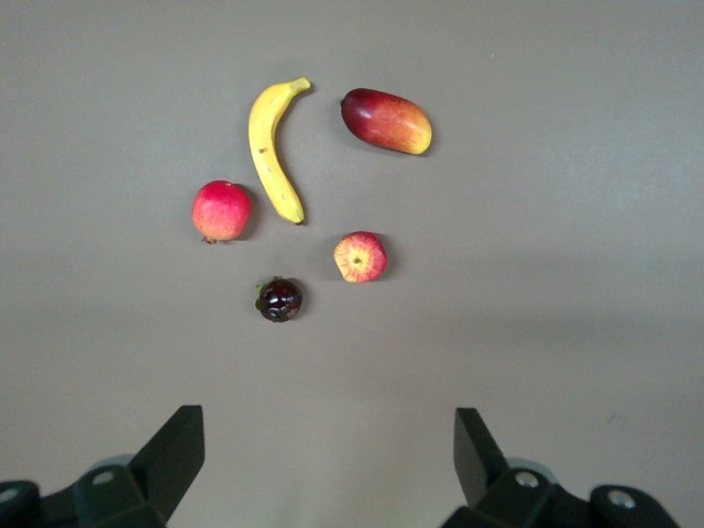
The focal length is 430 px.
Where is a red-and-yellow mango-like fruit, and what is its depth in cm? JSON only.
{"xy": [386, 121], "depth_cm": 52.0}
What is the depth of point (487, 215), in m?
0.577
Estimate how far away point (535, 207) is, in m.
0.570
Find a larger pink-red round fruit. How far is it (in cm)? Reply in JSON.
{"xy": [220, 210], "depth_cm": 54.4}
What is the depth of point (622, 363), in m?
0.587
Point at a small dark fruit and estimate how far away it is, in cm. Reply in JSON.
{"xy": [281, 298], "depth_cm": 57.2}
